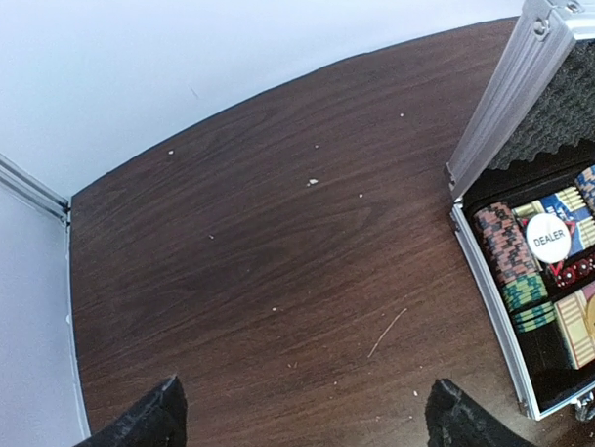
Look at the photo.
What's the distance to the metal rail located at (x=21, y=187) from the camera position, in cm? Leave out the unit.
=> 38.6
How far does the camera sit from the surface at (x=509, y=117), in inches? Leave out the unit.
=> 5.9
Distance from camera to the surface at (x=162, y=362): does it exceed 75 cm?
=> No.
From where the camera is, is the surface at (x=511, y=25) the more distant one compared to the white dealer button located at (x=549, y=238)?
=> Yes.
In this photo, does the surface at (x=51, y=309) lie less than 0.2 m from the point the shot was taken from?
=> No.
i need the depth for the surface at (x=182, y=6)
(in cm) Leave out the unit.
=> 30.5
